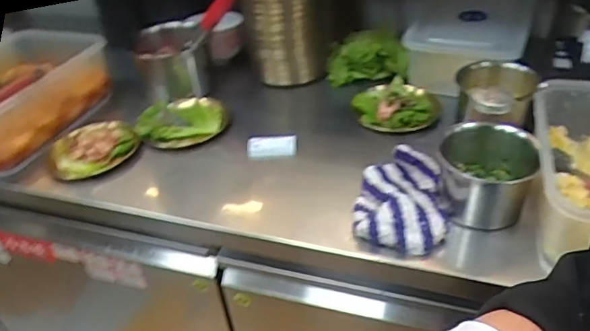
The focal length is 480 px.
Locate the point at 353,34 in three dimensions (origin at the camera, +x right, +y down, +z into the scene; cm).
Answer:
(13.6, -30.7, 113.3)

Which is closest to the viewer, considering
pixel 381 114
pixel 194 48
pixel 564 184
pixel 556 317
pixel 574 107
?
pixel 556 317

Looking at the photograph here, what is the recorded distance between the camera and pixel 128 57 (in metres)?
1.016

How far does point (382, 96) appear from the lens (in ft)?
3.009

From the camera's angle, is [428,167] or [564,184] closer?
[564,184]

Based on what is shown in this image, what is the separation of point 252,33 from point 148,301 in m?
0.669

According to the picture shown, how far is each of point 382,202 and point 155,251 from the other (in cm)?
40.9

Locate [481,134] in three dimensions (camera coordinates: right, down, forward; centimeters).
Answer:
(26.0, -4.4, 67.6)

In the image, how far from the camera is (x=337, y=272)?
2.281 ft

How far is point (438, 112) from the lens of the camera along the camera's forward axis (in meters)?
0.866

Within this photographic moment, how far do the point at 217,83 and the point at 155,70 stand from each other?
147 millimetres

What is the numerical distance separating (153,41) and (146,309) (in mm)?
622

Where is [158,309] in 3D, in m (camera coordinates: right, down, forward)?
(-0.324, 0.343, 1.150)

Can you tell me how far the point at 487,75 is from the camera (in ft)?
2.667

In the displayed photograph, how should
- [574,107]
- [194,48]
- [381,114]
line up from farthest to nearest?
[194,48]
[381,114]
[574,107]

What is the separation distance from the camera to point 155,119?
95.1 cm

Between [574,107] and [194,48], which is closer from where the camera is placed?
[574,107]

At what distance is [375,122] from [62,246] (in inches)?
24.81

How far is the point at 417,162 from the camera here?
0.753 metres

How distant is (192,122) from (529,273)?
64.6 centimetres

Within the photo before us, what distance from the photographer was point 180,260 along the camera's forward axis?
83.0 cm

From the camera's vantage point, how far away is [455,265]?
65.3 centimetres

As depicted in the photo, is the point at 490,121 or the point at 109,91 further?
the point at 109,91
